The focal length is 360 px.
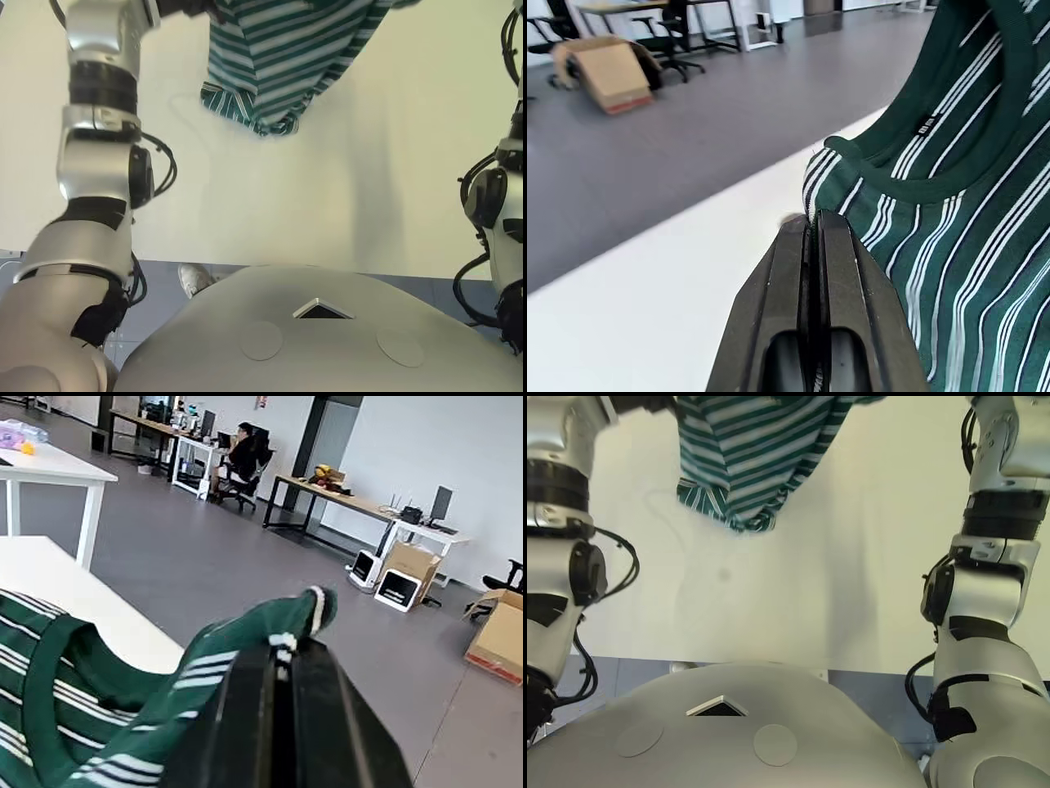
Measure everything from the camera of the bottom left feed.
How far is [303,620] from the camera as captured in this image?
0.09m

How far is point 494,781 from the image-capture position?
1.26 metres

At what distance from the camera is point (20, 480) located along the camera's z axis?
1074 mm

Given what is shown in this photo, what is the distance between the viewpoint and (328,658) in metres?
0.08

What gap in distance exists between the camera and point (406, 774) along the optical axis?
2.26 inches

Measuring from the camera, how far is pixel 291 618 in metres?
0.09

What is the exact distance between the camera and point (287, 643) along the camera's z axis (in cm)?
8.5

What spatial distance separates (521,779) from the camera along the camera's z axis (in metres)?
1.30

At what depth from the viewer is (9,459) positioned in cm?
108.3
